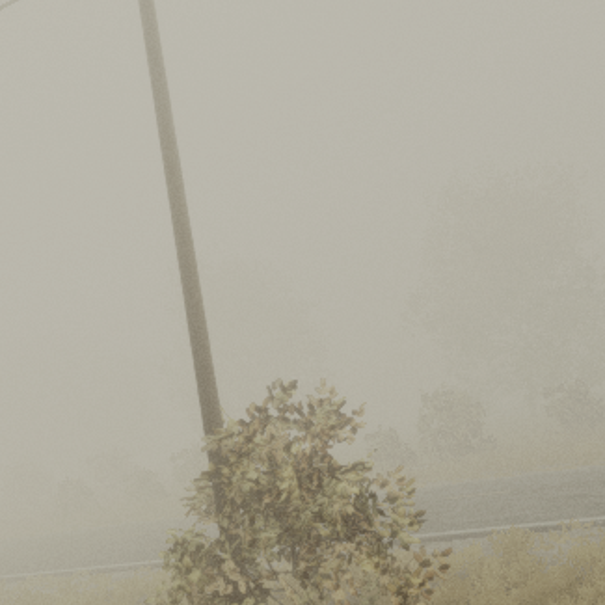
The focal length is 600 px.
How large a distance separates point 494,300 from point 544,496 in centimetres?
3247

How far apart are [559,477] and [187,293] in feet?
43.5

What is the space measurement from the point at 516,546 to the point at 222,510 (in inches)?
212

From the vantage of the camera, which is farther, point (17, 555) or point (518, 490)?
point (17, 555)

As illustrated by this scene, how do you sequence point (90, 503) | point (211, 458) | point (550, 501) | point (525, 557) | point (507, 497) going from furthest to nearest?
point (90, 503) → point (507, 497) → point (550, 501) → point (525, 557) → point (211, 458)

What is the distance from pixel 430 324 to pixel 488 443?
46.3 feet

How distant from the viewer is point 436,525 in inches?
527

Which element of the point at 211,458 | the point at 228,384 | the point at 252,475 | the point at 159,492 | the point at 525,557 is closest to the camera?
the point at 252,475

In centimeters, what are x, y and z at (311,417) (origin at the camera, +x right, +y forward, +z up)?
(15, 866, -174)

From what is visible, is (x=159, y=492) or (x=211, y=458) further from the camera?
(x=159, y=492)

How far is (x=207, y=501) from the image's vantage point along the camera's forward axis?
8278mm

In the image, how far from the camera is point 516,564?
8.88m

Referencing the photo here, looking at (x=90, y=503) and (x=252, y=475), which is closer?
(x=252, y=475)

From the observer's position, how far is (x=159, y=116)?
8.80m

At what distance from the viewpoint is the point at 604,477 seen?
15283mm

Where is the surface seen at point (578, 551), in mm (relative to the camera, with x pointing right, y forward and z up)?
(4173, 8622, -3804)

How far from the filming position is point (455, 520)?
44.5 feet

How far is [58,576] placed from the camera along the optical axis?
52.3ft

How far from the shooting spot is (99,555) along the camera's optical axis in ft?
56.3
